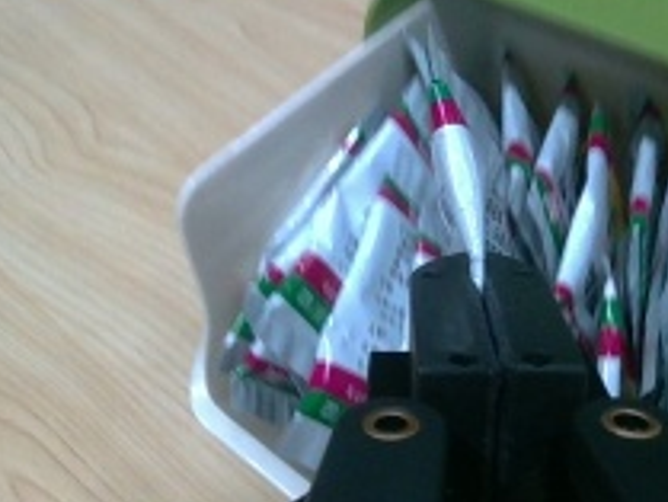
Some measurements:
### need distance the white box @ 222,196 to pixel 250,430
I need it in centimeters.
It's about 6.3 centimeters.

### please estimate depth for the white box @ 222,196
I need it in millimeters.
165 millimeters, roughly.

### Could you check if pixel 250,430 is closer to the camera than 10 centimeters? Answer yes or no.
no

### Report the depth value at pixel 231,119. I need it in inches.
Looks like 13.8 inches.

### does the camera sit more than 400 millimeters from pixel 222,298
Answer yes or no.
no

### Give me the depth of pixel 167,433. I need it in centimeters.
It's about 23.9 centimeters away.

